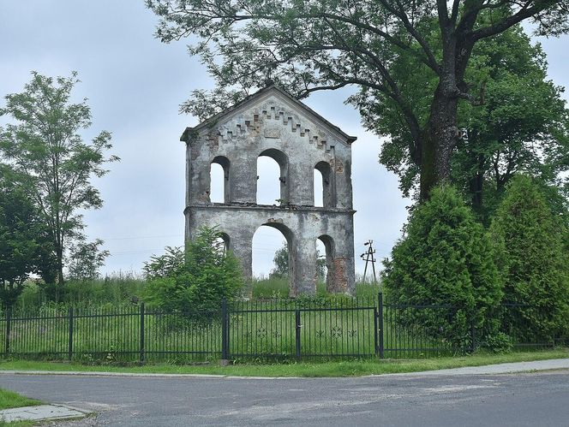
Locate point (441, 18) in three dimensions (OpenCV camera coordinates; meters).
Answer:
(5.23, -6.49, 24.56)

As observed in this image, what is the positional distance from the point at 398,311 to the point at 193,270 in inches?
292

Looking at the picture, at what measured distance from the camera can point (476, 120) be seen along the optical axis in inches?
1385

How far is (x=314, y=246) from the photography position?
112 feet

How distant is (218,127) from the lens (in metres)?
33.4

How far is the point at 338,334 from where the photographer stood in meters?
19.1

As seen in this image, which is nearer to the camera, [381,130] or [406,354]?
[406,354]

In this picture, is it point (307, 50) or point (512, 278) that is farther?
point (307, 50)

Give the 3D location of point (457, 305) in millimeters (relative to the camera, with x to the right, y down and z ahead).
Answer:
(4417, 2345, 18906)

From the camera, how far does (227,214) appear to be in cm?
3294

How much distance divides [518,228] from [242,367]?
8764 millimetres

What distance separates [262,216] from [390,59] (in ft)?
31.4

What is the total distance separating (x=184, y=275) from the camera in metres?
23.0

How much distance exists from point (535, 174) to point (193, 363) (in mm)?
22550

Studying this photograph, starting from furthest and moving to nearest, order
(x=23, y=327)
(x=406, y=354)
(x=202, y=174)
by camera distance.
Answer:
(x=202, y=174) > (x=23, y=327) > (x=406, y=354)

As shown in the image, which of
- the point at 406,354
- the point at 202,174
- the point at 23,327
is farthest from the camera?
the point at 202,174

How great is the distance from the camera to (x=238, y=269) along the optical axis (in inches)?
977

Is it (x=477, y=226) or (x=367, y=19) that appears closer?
(x=477, y=226)

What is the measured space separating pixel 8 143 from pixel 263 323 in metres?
23.5

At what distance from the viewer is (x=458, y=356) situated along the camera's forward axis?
61.0 ft

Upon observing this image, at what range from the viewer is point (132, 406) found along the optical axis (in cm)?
1162

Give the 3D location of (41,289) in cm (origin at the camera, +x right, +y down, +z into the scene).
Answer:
(-1248, 392, 3797)

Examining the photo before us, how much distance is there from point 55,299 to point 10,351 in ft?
42.0
